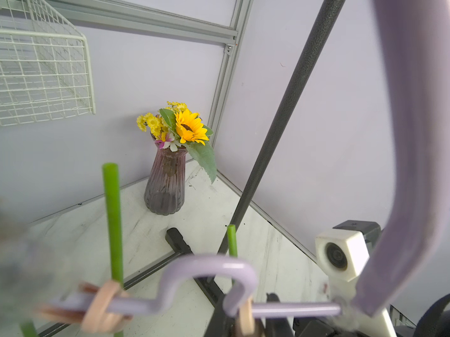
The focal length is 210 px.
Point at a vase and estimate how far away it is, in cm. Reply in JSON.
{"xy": [163, 194], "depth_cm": 53.9}
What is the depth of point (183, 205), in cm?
61.9
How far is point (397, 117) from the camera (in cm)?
5.0
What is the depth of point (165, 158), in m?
0.483
